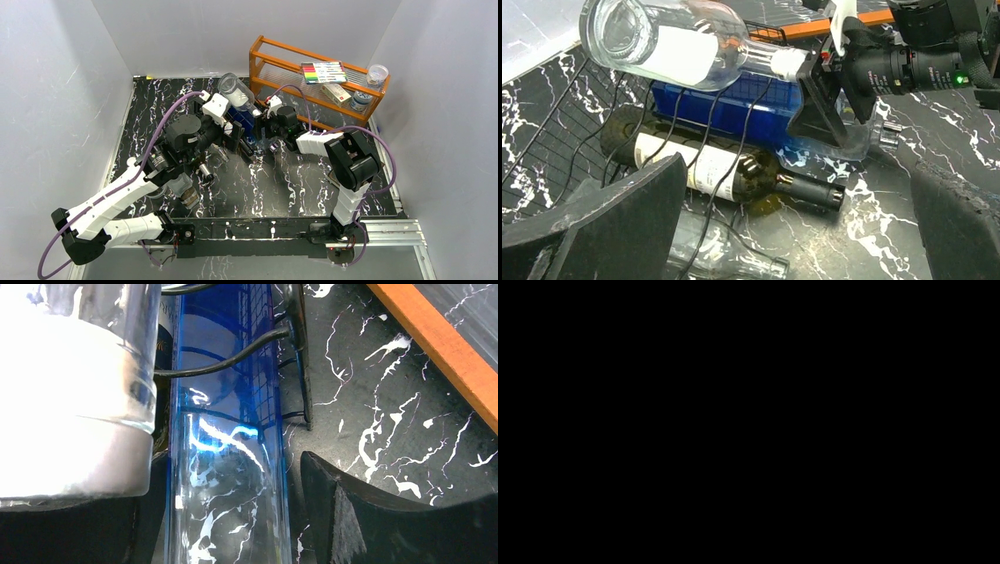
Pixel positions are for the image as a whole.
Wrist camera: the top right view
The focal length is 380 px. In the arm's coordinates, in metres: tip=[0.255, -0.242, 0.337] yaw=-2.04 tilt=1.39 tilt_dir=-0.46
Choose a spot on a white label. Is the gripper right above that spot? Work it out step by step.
White label: pixel (672, 44)
Spot straight below the gripper: (812, 271)
Error right in the picture ≈ -0.136 m
Error up in the picture ≈ 0.200 m
Picture right, in the arm's axes = (cos(yaw), sin(yaw)) = (cos(-2.04), sin(-2.04)) = (-0.452, -0.892)
Picture up, in the arm's axes = (-sin(yaw), cos(yaw)) = (0.892, -0.452)
Move = error right * picture right + error up * picture up = -0.136 * (-0.452, -0.892) + 0.200 * (0.892, -0.452) = (0.240, 0.031) m
Goal = tip + move = (0.255, -0.242) + (0.240, 0.031) = (0.495, -0.211) m
Length of the move = sqrt(0.240^2 + 0.031^2) = 0.242 m
Lined up (within 0.02 m)? 0.242 >= 0.02, so no
